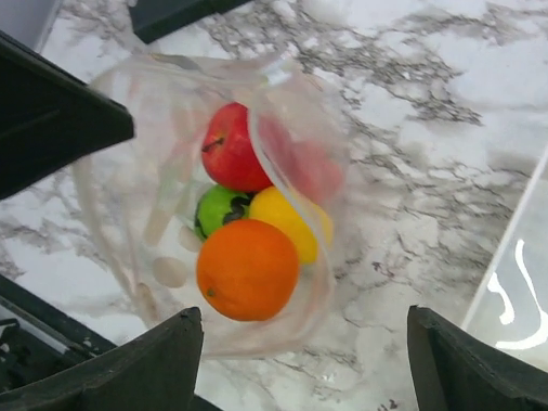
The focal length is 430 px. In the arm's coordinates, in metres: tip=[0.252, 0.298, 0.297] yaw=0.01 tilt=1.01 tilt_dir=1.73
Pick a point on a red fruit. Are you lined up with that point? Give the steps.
Red fruit: pixel (229, 157)
Where the gripper would land if it went straight down: (386, 316)
Offset right in the picture ≈ -0.106 m
Offset up in the picture ≈ 0.127 m
Picture right, in the arm's axes = (cos(yaw), sin(yaw)) = (cos(0.01), sin(0.01)) = (1.000, 0.010)
Picture up, in the arm's axes = (-sin(yaw), cos(yaw)) = (-0.010, 1.000)
Move = offset right × picture right + offset up × picture up = -0.106 × (1.000, 0.010) + 0.127 × (-0.010, 1.000) = (-0.107, 0.126) m
Goal = tip + move = (0.252, 0.298) + (-0.107, 0.126) = (0.145, 0.424) m
Length of the move = √((-0.107)² + 0.126²) = 0.165 m
Lined up (within 0.02 m)? 0.165 ≥ 0.02, so no
